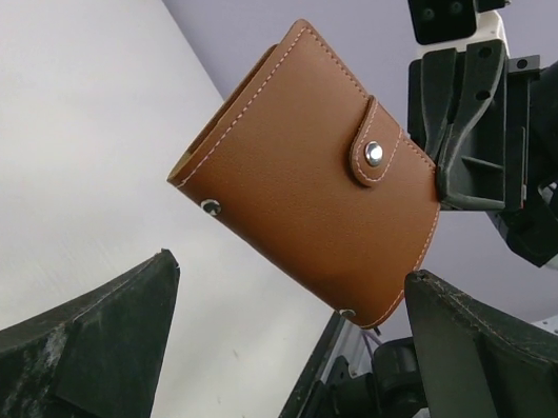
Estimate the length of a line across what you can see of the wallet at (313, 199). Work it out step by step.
True span ≈ 7.7 cm
Edge pixels: (266, 259), (386, 111)
Span in pixels = sqrt((386 - 266)^2 + (259 - 111)^2) = 191 px
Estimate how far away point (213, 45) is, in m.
0.819
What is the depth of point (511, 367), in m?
0.074
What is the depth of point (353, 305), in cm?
16.6
